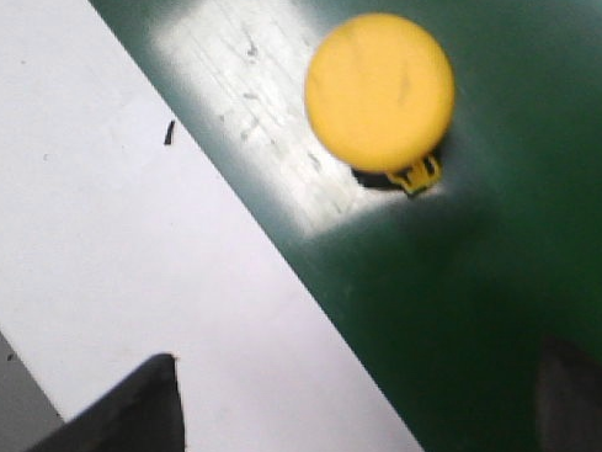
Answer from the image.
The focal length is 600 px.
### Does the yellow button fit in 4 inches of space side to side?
yes

